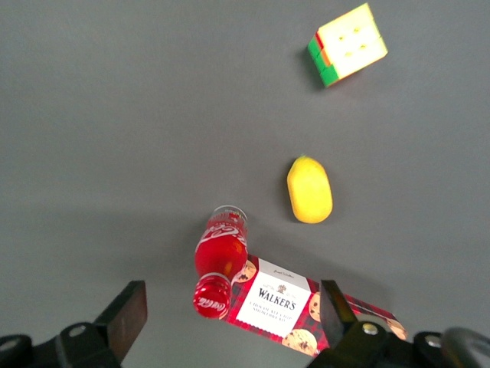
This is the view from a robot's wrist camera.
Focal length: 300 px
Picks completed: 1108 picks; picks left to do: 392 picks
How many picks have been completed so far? 1108 picks have been completed so far.
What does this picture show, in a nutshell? It shows a puzzle cube, a yellow object, a red bottle and a Walkers box on a grey surface, with black gripper parts in the foreground.
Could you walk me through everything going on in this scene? A few objects are spread out on a plain grey surface: a colourful puzzle cube, a smooth yellow object, a red bottle and a red tartan Walkers box with cookies pictured on it. The bottle is right beside the box. Dark gripper parts reach in from the bottom of the view.
Fingertips: closer than 33 cm to the box @ column 273, row 306? Yes
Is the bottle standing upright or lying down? Lying down
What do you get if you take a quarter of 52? A quarter of 52 is 13.
